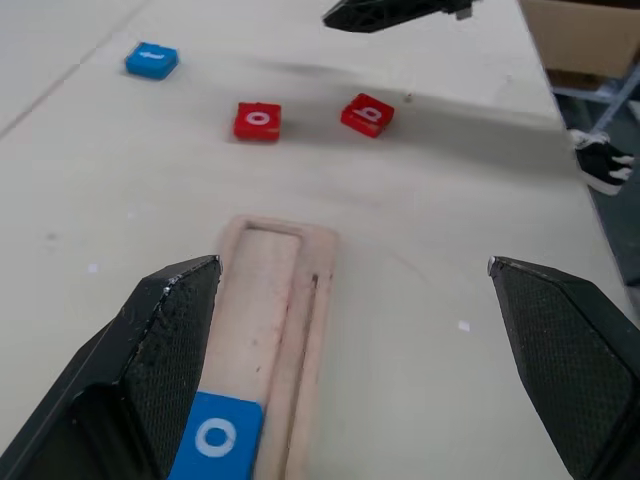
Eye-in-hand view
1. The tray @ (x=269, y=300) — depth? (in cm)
19.0 centimetres, roughly.
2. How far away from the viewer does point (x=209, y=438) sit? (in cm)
The depth is 14.5 centimetres.
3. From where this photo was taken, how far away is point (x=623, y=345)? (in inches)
The depth is 2.4 inches.
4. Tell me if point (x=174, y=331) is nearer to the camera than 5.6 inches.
Yep
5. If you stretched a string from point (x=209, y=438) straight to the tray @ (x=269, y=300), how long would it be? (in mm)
Straight line: 65 millimetres.
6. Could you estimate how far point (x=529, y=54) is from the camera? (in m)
Maybe 0.397 metres.
